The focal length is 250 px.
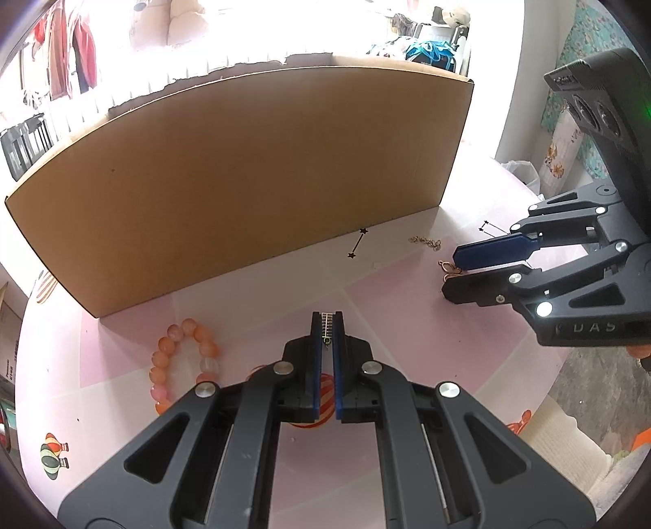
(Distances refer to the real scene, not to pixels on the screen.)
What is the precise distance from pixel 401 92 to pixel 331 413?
161 millimetres

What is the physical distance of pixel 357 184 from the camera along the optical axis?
144mm

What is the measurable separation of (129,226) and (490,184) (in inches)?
12.79

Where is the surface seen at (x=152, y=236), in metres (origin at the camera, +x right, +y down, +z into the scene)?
(-0.090, -0.012, 0.105)

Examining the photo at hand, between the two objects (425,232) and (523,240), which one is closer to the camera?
(523,240)

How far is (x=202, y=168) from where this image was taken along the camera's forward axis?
9.5 centimetres

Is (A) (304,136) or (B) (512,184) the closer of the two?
(A) (304,136)

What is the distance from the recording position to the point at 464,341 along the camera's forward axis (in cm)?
12.0

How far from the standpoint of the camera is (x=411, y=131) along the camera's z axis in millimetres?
127

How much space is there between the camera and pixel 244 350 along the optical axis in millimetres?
119

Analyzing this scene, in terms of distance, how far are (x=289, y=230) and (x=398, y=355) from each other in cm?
9.4

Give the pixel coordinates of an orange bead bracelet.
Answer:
(178, 358)

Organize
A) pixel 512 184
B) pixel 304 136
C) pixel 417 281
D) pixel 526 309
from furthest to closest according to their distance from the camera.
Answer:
pixel 512 184 → pixel 417 281 → pixel 304 136 → pixel 526 309

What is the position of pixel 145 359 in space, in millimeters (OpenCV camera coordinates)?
(-106, 58, 108)

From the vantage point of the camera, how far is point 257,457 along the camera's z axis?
0.138ft

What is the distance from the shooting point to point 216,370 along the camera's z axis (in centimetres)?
11.0

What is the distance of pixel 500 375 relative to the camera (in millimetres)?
104
